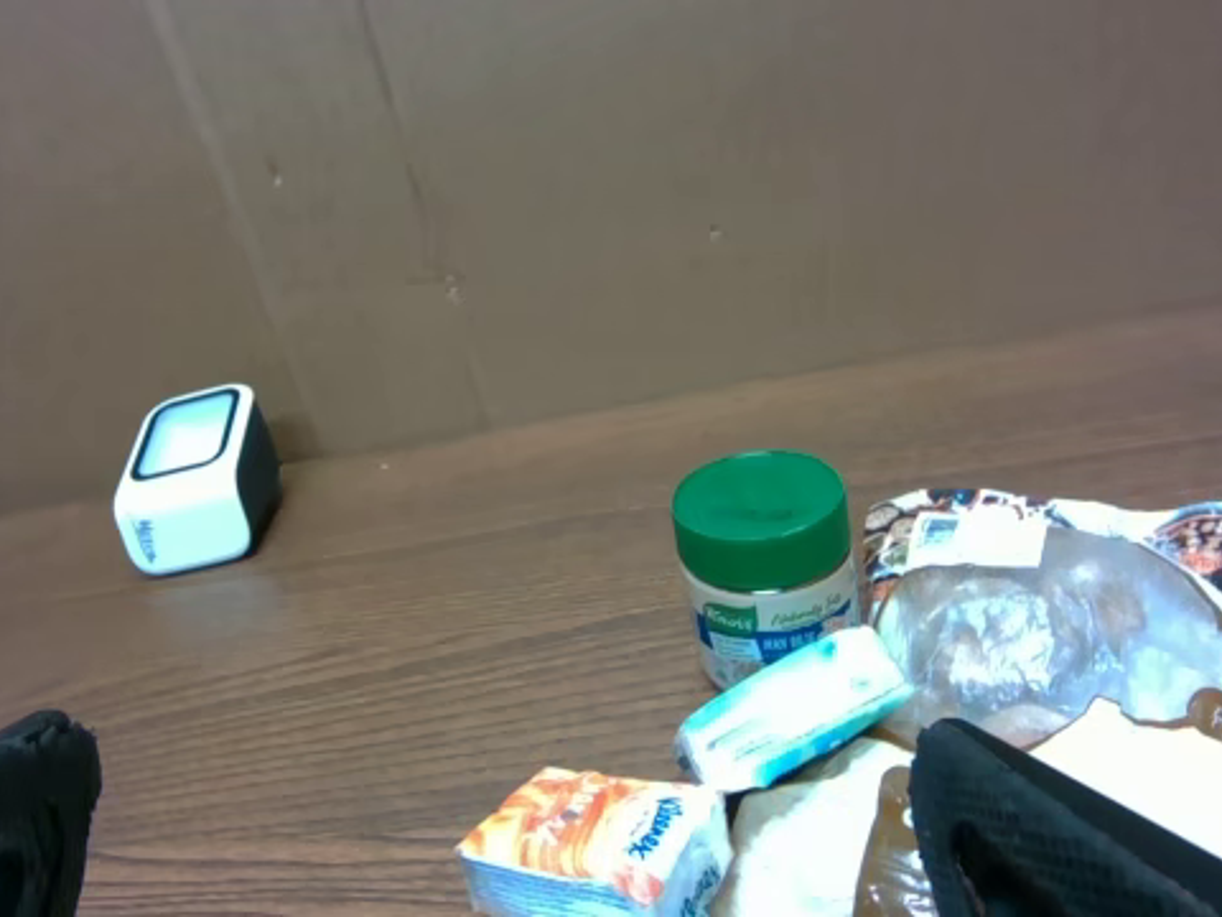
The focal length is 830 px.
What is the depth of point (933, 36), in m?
0.49
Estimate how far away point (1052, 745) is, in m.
0.25
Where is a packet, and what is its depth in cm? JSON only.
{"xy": [596, 844], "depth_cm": 24.3}
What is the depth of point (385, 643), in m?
0.44
